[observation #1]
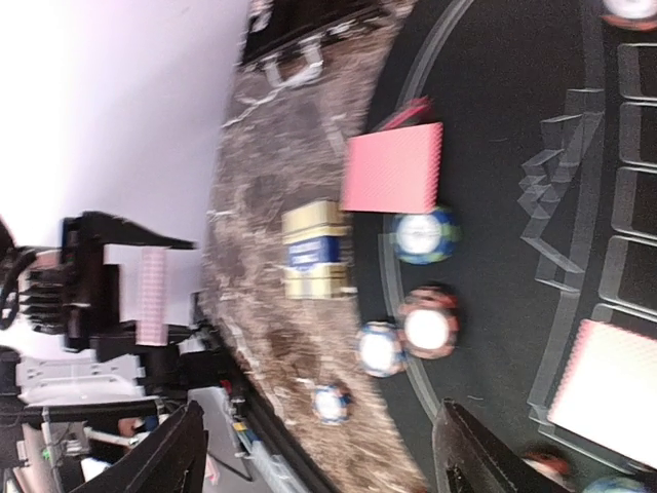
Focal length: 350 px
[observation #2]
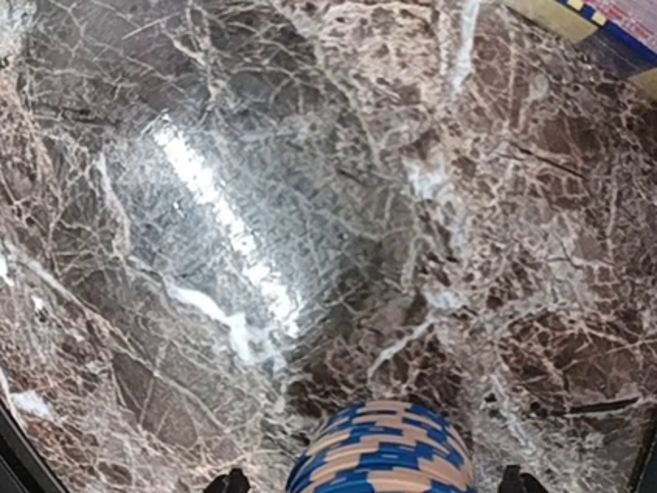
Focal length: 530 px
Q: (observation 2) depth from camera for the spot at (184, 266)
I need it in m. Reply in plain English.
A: The z-distance from the camera to the spot at (184, 266) is 0.119m.
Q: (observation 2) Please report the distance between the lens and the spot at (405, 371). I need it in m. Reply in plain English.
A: From the lens, the spot at (405, 371) is about 0.114m away.
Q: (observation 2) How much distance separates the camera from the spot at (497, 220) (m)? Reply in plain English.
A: From where the picture was taken, the spot at (497, 220) is about 0.105m away.
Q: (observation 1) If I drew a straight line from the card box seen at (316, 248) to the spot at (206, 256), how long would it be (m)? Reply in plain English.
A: The segment joining the card box seen at (316, 248) and the spot at (206, 256) has a length of 0.386m.
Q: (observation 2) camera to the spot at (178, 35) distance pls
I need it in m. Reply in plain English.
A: The estimated depth of the spot at (178, 35) from the camera is 0.110m.
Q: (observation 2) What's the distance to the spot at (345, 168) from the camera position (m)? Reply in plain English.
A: Seen from the camera, the spot at (345, 168) lies at a depth of 0.109m.
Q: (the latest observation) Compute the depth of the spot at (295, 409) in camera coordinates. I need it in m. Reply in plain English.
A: The spot at (295, 409) is at a depth of 0.120m.
